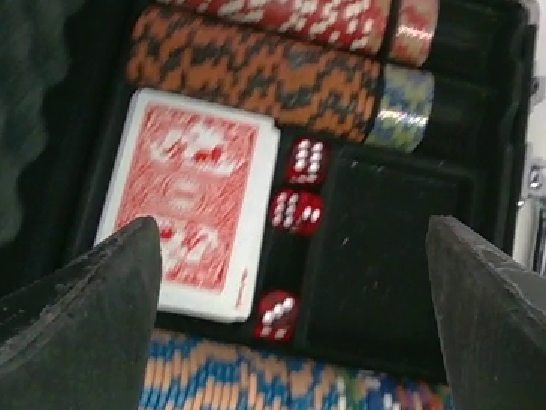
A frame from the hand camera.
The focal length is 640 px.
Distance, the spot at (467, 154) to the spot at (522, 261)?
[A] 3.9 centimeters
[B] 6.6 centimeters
B

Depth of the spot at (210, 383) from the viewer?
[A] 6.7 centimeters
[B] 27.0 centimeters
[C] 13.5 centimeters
B

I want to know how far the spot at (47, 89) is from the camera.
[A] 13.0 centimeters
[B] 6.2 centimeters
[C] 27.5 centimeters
C

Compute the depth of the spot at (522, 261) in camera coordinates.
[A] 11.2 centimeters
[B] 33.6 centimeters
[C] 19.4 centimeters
B

